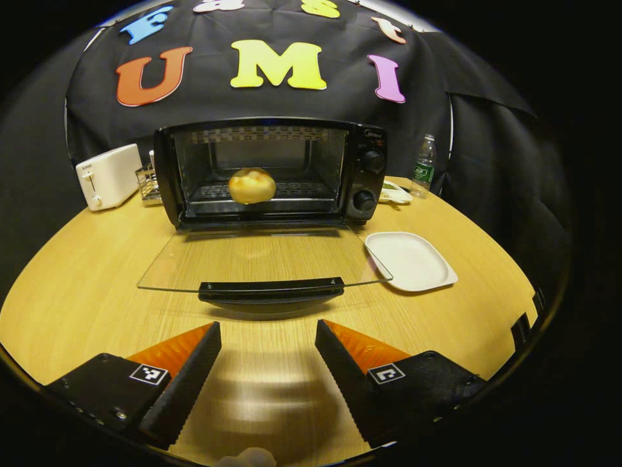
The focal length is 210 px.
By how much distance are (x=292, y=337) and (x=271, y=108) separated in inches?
26.66

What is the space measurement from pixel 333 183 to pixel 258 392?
0.324 metres

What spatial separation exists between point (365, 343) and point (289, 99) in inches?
28.19

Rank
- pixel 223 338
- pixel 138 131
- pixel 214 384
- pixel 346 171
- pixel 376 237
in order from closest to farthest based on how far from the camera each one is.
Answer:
1. pixel 214 384
2. pixel 223 338
3. pixel 346 171
4. pixel 376 237
5. pixel 138 131

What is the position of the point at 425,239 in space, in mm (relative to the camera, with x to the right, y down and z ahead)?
(219, 10, 348)

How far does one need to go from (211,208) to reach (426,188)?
21.27 inches

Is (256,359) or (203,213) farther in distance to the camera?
(203,213)

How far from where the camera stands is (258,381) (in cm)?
12.8

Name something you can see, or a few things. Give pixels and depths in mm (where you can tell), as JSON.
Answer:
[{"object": "empty white plate", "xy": [409, 261], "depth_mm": 287}, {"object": "white toaster", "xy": [110, 175], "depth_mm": 276}, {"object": "wooden table", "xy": [73, 285]}, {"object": "water bottle", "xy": [425, 165]}, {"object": "black electric oven", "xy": [370, 139], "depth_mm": 250}, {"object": "small glass holder", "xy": [148, 183]}]

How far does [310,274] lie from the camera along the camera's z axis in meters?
0.247

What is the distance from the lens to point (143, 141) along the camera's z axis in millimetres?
441

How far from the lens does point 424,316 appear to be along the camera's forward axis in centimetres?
20.3

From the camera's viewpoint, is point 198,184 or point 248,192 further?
point 198,184

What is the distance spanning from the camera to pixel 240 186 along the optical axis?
261 mm

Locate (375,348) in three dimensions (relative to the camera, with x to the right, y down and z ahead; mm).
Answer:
(41, 73, 98)

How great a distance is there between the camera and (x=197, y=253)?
0.251m

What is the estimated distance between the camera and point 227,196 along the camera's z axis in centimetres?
30.7

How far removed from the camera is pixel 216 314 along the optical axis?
18.0cm
